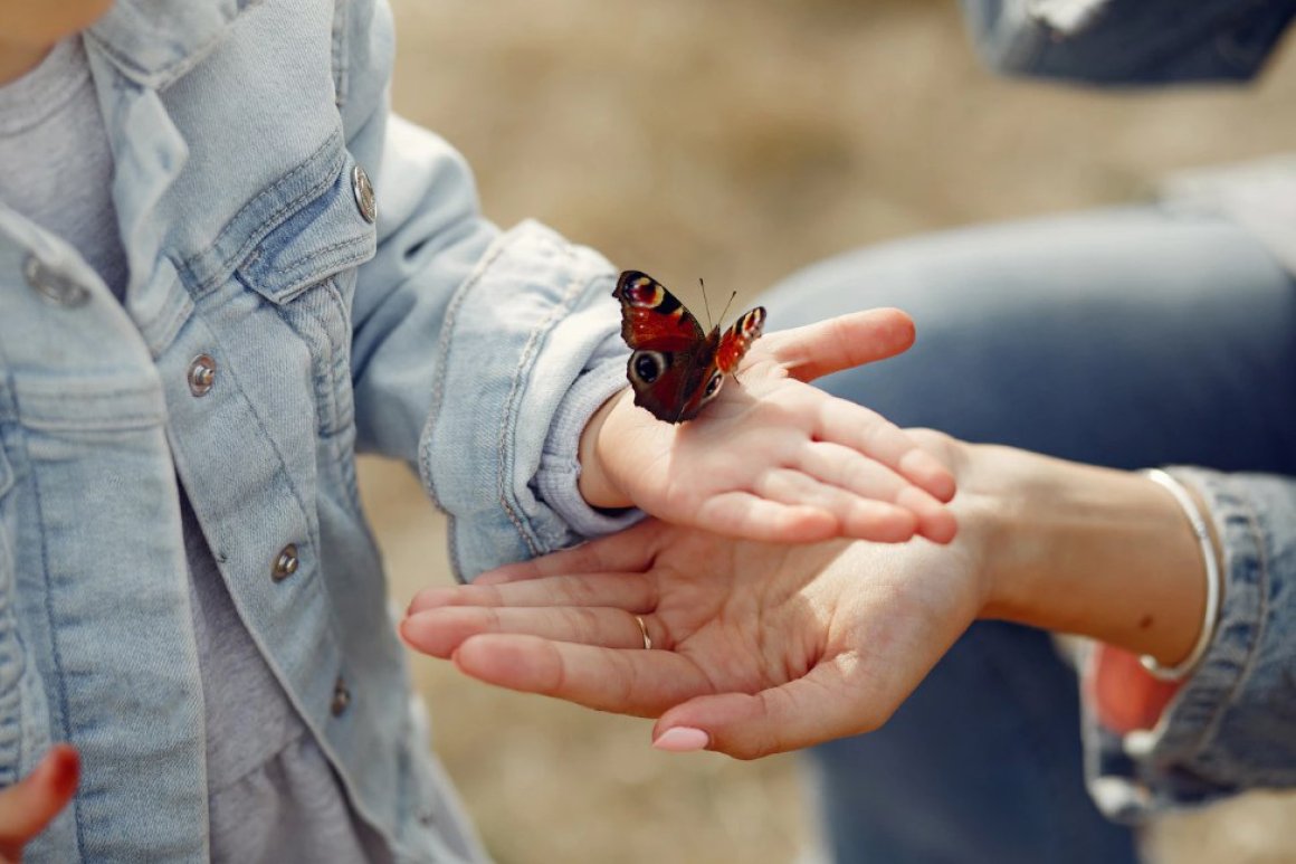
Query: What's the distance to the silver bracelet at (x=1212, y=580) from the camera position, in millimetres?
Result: About 539 mm
